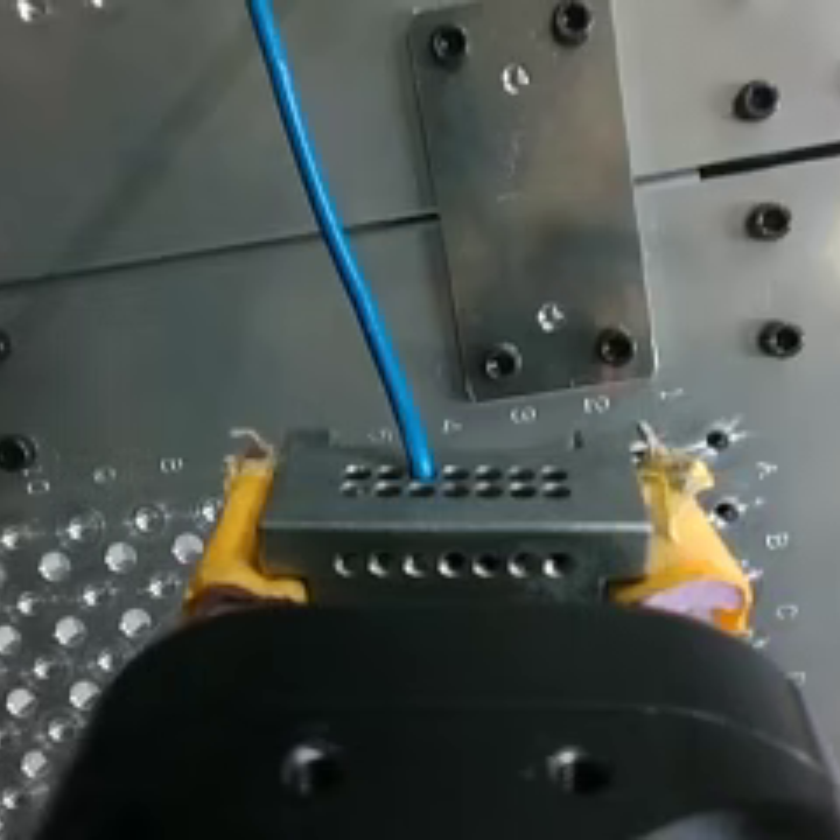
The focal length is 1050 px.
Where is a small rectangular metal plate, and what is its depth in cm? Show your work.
Pixel: (519, 96)
Endpoints: (440, 208), (631, 181)
Apparent span = √((631 - 440)² + (208 - 181)²) = 193 px
Actual span ≈ 5.2 cm
Distance = focal length · actual span / apparent span = 1050 · 5.2 / 193 = 28.3 cm
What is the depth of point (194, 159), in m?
0.294
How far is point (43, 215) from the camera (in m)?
0.296
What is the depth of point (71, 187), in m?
0.296
